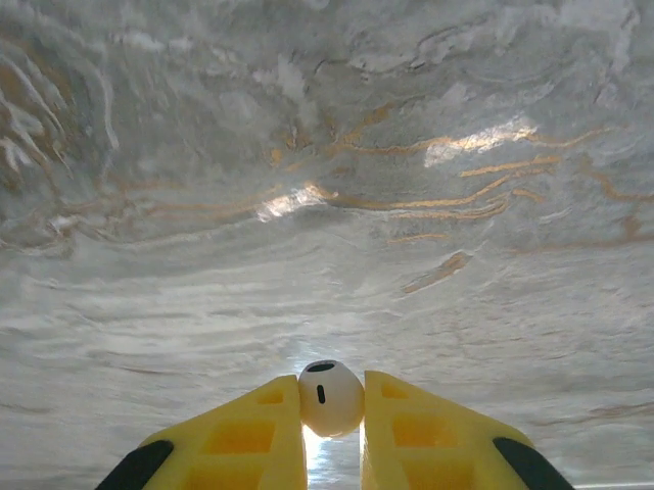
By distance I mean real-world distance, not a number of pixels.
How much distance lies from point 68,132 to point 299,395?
86 millimetres

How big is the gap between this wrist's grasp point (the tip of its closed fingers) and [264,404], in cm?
2.2

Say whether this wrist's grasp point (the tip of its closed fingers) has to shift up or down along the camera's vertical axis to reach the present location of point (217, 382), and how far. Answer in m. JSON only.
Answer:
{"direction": "down", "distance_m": 0.027}

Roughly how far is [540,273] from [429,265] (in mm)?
33

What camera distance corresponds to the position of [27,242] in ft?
0.42

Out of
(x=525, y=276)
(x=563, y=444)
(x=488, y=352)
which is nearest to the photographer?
(x=525, y=276)

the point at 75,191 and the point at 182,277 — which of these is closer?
the point at 75,191

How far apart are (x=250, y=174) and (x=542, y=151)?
0.234ft

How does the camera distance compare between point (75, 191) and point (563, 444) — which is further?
point (563, 444)

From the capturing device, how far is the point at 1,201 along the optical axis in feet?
0.38

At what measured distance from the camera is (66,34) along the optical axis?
83mm

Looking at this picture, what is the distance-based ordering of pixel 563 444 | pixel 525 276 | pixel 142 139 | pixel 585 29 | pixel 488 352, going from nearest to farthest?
pixel 585 29 → pixel 142 139 → pixel 525 276 → pixel 488 352 → pixel 563 444

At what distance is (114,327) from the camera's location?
15.8 cm

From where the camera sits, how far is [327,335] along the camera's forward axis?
0.492 ft

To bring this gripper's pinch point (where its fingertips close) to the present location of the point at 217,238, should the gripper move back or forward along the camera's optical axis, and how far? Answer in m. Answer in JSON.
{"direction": "forward", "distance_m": 0.027}

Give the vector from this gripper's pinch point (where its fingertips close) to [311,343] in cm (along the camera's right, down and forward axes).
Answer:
(-0.8, 0.3, 6.1)

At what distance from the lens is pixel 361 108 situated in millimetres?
90

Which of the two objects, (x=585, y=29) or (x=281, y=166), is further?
(x=281, y=166)

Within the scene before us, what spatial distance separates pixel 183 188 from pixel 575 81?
3.81 inches

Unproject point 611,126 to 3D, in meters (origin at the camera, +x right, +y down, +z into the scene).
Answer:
(0.063, -0.026, 0.088)

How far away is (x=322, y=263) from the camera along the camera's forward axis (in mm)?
125

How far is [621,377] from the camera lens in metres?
0.15

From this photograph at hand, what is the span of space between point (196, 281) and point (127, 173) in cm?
4.3

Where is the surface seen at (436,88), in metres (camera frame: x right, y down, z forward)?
(0.023, -0.034, 0.085)

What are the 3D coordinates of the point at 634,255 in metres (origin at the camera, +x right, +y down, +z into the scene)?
(0.087, 0.003, 0.113)

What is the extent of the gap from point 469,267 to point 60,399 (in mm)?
217

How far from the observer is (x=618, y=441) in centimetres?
19.2
